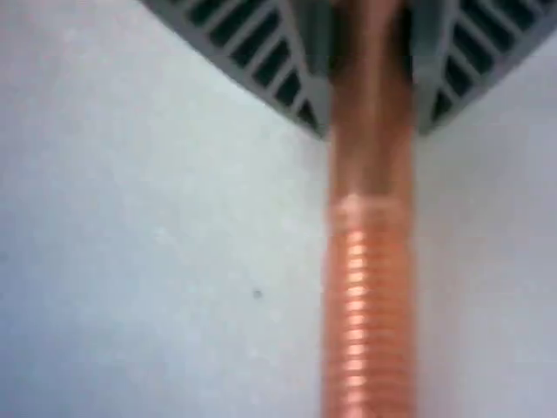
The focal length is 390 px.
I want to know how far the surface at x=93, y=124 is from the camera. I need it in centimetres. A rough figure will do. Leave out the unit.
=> 10
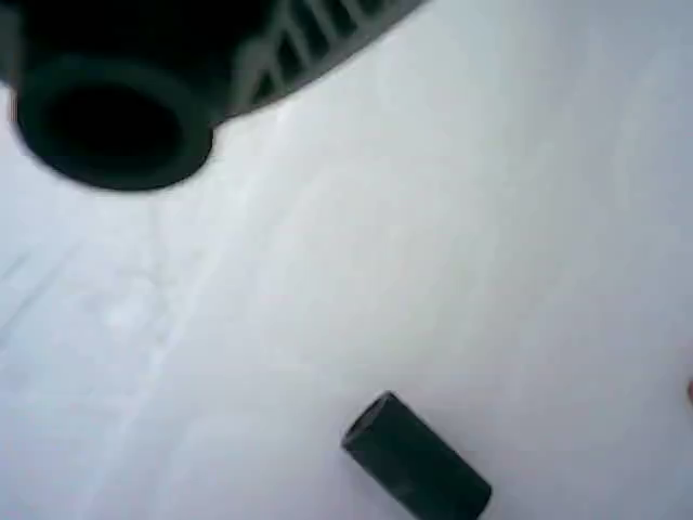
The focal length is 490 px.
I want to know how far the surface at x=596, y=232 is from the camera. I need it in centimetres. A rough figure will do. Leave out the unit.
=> 29
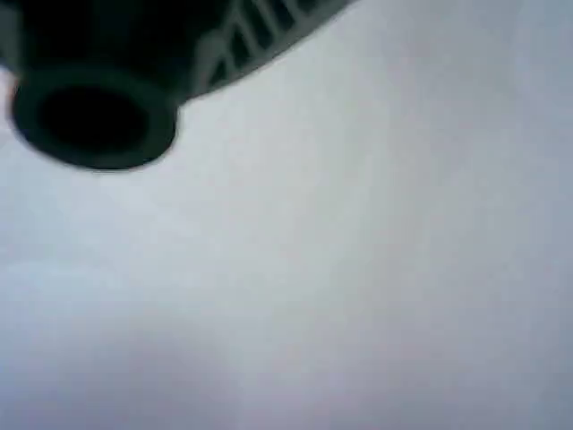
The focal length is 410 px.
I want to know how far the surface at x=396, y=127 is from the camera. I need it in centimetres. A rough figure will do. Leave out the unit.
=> 18
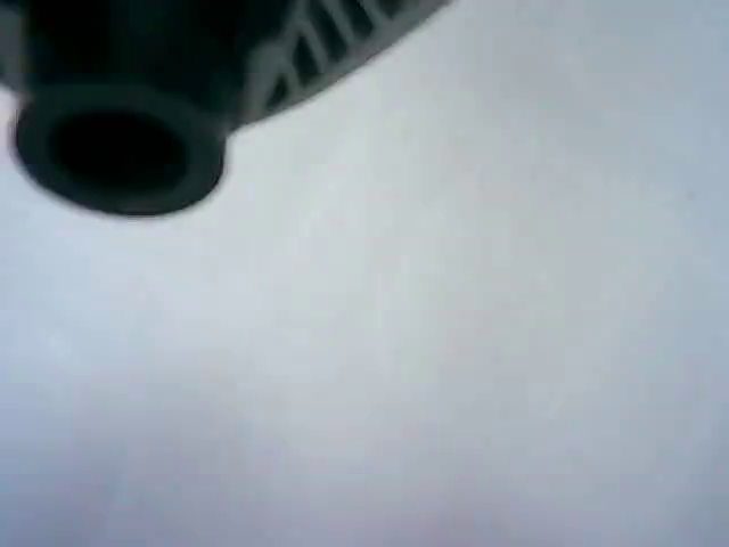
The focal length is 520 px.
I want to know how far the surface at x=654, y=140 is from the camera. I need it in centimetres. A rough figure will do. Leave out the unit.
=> 17
